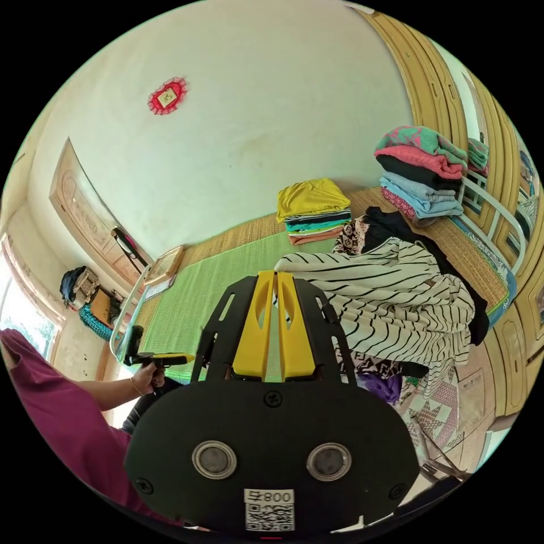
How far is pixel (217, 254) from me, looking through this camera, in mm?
952mm.
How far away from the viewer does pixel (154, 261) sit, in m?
1.211m.
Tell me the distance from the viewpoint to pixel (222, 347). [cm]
6.6cm.
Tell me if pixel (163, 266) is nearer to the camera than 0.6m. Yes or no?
No.
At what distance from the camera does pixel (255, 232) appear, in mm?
950mm.
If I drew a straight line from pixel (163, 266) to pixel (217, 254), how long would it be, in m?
0.524m.
